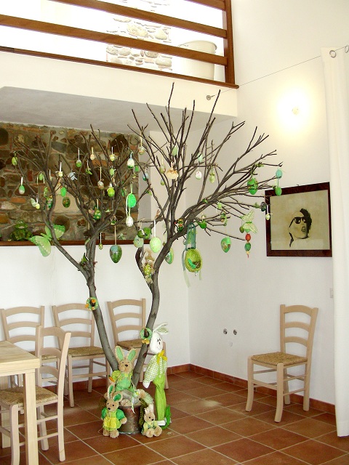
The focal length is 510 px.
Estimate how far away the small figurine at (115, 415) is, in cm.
395.6
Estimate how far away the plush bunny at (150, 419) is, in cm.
392.8
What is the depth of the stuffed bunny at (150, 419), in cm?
392.8
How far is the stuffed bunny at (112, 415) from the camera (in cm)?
395.6
